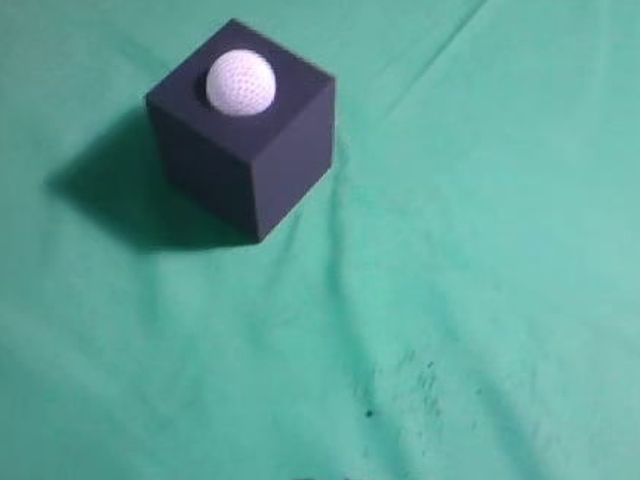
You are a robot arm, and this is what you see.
Operator: Could you tell me the width of the ball @ (240, 83)? (Unit: cm) Number only.
Robot: 3.8
Operator: How much distance separates the camera from the ball @ (240, 83)? (Unit: cm) Number only.
Robot: 41.0
